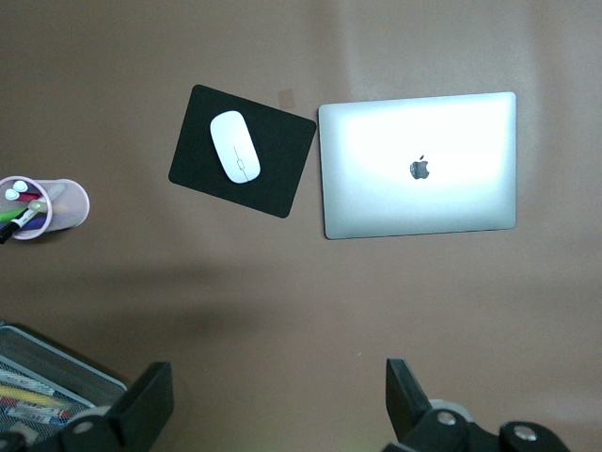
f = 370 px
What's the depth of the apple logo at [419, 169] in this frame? 0.573m
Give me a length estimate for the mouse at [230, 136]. 0.112m
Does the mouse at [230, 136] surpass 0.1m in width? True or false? False
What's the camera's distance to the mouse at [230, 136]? 0.564m
